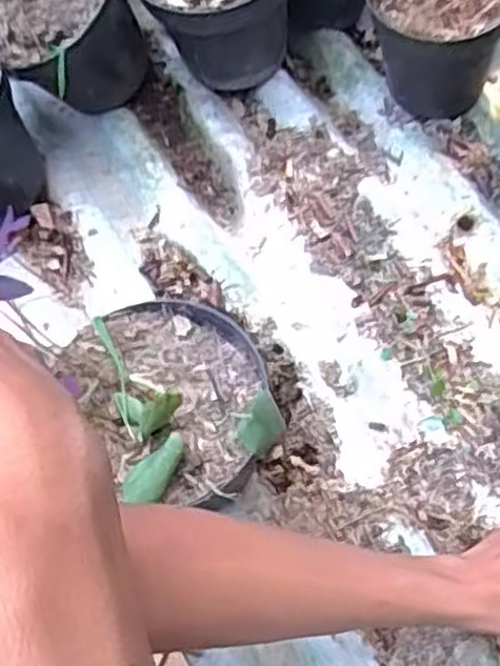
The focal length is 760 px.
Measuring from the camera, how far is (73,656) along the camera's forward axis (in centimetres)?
21.5

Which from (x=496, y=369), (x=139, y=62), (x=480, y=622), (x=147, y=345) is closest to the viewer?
(x=480, y=622)

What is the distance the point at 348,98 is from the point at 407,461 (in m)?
0.382

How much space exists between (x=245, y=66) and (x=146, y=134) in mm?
110

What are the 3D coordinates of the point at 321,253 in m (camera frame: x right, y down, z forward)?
(0.064, -0.068, 0.681)

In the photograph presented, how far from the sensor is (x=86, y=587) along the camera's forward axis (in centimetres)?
22.5

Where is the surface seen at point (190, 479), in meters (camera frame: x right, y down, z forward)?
(-0.037, 0.091, 0.473)

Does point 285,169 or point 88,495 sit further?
point 285,169

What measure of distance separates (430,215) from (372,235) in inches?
2.59

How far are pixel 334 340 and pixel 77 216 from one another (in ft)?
0.840

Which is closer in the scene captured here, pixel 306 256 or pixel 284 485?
pixel 284 485

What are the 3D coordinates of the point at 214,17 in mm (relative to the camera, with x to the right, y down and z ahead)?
(-26, -257, 692)

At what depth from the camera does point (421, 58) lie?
27.11 inches

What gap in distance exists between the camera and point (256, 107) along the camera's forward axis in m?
0.787

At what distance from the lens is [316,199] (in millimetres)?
703

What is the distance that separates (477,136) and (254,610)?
537 mm

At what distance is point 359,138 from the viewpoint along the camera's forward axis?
2.506 ft

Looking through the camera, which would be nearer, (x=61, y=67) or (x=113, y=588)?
(x=113, y=588)

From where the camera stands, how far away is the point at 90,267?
2.323 feet

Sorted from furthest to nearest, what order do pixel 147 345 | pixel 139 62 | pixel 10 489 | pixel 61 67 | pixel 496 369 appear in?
pixel 139 62 > pixel 61 67 > pixel 496 369 > pixel 147 345 > pixel 10 489

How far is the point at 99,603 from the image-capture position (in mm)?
226

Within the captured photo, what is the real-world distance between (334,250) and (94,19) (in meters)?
0.262

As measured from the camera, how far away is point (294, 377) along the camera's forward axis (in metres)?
0.621
